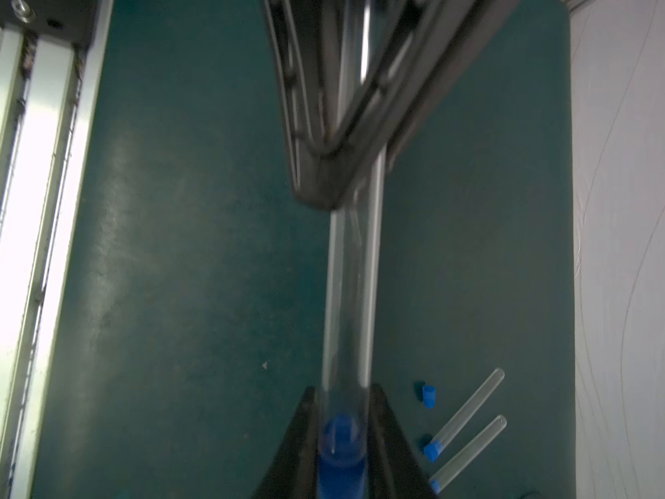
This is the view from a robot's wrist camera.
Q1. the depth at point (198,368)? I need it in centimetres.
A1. 25.8 centimetres

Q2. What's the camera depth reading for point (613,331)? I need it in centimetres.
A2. 47.3 centimetres

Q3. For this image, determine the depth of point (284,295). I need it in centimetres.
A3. 29.3 centimetres

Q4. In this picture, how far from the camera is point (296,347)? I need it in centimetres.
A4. 29.5 centimetres

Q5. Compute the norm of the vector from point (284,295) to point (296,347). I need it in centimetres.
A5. 5.3 centimetres

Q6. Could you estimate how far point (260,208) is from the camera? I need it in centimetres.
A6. 28.7 centimetres

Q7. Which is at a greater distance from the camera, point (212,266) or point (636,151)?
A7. point (636,151)

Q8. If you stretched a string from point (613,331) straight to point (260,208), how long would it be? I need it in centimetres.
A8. 61.3 centimetres

